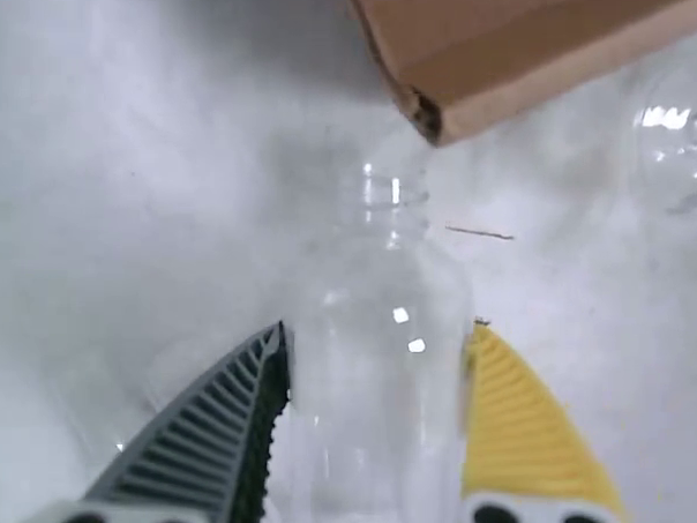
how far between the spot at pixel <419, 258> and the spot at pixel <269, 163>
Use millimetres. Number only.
42

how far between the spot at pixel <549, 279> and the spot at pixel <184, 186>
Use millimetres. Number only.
94

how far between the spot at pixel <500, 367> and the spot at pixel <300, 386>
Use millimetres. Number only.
44

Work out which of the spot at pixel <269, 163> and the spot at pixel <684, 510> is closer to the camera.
spot at pixel <269, 163>

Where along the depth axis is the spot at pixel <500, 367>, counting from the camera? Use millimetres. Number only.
107

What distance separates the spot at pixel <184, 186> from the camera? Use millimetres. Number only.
126

